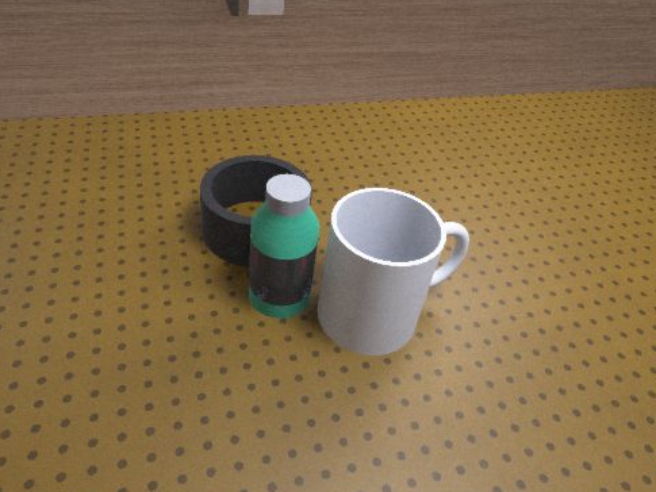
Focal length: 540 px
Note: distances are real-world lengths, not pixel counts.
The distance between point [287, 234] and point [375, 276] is 7 cm.
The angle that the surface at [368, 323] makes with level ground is 90°.
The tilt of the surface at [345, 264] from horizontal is 90°.
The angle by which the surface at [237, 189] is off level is 90°.
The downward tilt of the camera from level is 44°.
